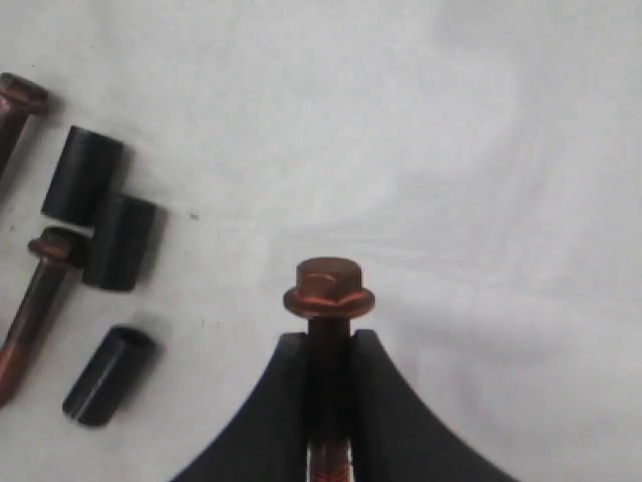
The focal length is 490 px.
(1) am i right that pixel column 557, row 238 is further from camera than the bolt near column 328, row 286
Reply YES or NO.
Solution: YES
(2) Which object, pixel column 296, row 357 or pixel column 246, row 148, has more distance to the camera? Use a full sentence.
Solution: Of pixel column 296, row 357 and pixel column 246, row 148, the one farther from the camera is pixel column 246, row 148.
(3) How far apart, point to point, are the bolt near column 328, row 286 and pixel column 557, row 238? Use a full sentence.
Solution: The vector from the bolt near column 328, row 286 to pixel column 557, row 238 has a length of 10 centimeters.
